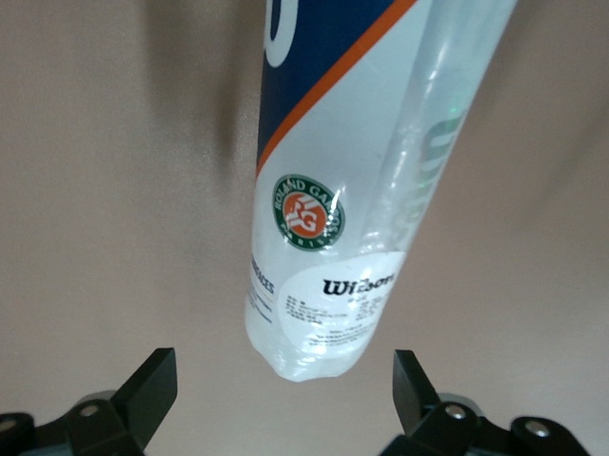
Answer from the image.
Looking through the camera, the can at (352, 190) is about 12 centimetres away.
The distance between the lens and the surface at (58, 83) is 16 centimetres.
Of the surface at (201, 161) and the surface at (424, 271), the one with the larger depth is the surface at (424, 271).
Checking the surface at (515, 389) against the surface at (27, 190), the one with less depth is the surface at (27, 190).
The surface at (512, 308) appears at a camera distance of 29 centimetres.
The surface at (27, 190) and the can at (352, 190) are 18 centimetres apart.
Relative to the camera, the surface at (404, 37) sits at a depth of 9 centimetres.
